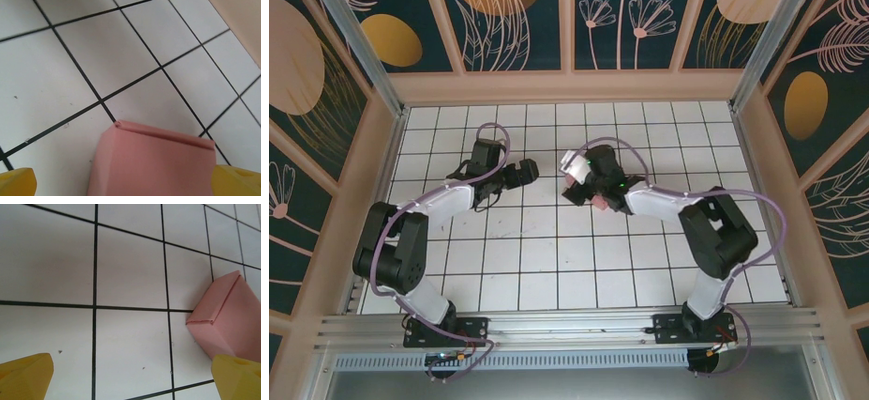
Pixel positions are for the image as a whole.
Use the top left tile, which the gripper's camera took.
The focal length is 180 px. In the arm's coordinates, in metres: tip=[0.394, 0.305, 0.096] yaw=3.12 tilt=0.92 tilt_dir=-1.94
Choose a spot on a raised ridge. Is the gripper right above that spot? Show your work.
Raised ridge: pixel (165, 132)
Spot straight below the gripper: (84, 179)
Offset right in the image ≈ 0.058 m
Offset up in the image ≈ 0.037 m
Image right, in the arm's axes = (cos(yaw), sin(yaw)) = (cos(3.12), sin(3.12)) = (-1.000, 0.022)
Image up, in the arm's axes = (-sin(yaw), cos(yaw)) = (-0.022, -1.000)
Move = offset right * image right + offset up * image up = 0.058 * (-1.000, 0.022) + 0.037 * (-0.022, -1.000) = (-0.059, -0.036) m
Target = tip + move = (0.394, 0.305) + (-0.059, -0.036) = (0.335, 0.269) m
Length of the move = sqrt((-0.059)^2 + (-0.036)^2) = 0.069 m
Lined up (within 0.02 m)? 0.069 >= 0.02, so no
